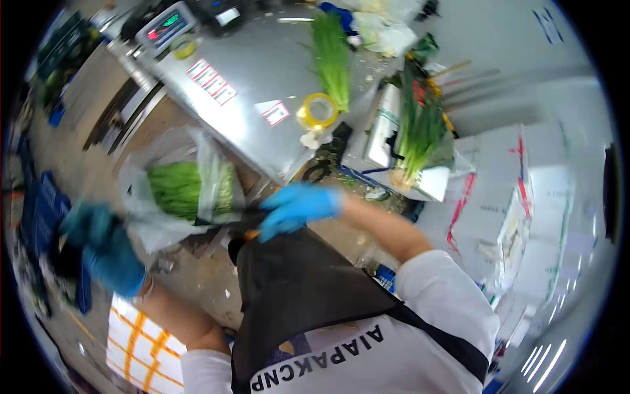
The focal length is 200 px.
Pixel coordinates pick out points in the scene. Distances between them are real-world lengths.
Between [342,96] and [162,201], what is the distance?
0.721 m

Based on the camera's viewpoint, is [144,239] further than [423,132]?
No

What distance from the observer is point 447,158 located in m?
0.974

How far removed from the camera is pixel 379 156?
0.860 m

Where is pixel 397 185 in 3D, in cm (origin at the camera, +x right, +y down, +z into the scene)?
(39.7, -4.6, 87.2)

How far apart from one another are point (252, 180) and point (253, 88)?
37.4 cm

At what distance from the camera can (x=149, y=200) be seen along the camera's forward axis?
468mm

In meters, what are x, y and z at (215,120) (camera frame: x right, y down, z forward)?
(-0.285, -0.223, 0.530)

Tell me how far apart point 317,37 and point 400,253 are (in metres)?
0.760

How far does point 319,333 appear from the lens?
0.216 meters

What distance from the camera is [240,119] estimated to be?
551 mm

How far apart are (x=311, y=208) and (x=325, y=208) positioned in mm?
24

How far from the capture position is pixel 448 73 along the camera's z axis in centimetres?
131.4

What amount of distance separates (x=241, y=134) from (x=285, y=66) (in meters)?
0.286

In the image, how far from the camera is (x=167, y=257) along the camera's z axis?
3.897 feet

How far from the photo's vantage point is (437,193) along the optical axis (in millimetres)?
1015

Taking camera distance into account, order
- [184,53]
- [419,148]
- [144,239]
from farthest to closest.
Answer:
[419,148] > [144,239] > [184,53]

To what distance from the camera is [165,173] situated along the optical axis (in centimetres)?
61.8

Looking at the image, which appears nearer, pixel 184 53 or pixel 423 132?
pixel 184 53

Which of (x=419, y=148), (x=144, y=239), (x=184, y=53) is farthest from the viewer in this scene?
(x=419, y=148)

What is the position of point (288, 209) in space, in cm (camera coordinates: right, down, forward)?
(-3.6, 2.3, 32.5)

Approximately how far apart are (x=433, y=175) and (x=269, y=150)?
89.4cm

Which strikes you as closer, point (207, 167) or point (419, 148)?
point (207, 167)
